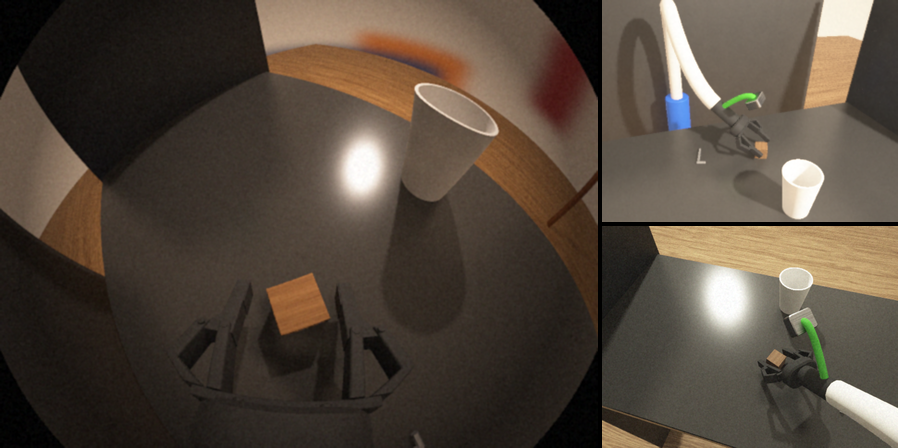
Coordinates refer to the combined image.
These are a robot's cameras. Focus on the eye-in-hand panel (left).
Measured in 3D, the distance from the block at x=297, y=305 to the spot at pixel x=120, y=87 is 53 centimeters.
Of the spot at pixel x=127, y=158 and the block at x=297, y=305, the one in front from the camera's view is the block at x=297, y=305.
The depth of the cup at x=443, y=140 is 12 centimeters.
The segment joining the spot at pixel x=455, y=247 and the cup at x=443, y=140 has a length of 11 centimeters.
